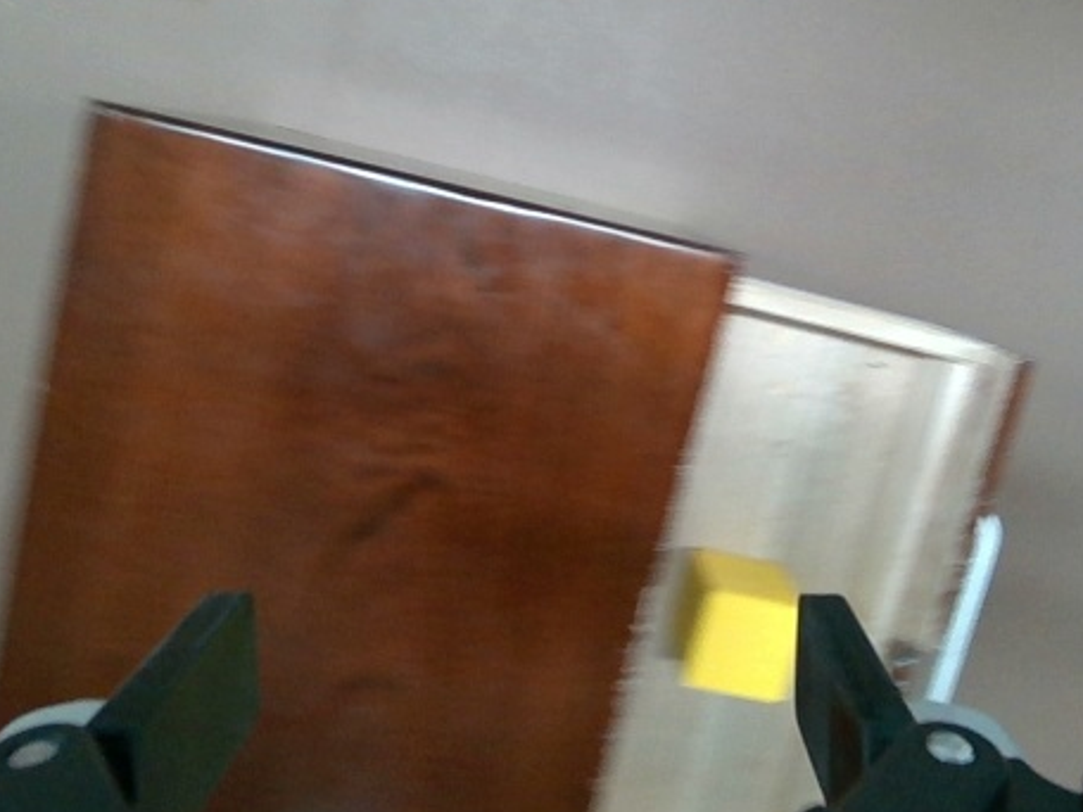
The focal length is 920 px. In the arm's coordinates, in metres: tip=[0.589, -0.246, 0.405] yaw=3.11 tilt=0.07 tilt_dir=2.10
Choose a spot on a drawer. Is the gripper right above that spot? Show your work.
Drawer: pixel (830, 435)
Going straight down, the gripper lands at: (542, 361)
Offset right in the picture: about 0.144 m
Offset up in the picture: about -0.065 m
Picture right, in the arm's axes = (cos(yaw), sin(yaw)) = (cos(3.11), sin(3.11)) = (-1.000, 0.032)
Picture up, in the arm's axes = (-sin(yaw), cos(yaw)) = (-0.032, -1.000)
Move = offset right * picture right + offset up * picture up = 0.144 * (-1.000, 0.032) + (-0.065) * (-0.032, -1.000) = (-0.142, 0.070) m
Target = tip + move = (0.589, -0.246) + (-0.142, 0.070) = (0.447, -0.176) m
Distance to move = sqrt((-0.142)^2 + 0.070^2) = 0.158 m
Lined up (within 0.02 m)? 0.158 >= 0.02, so no
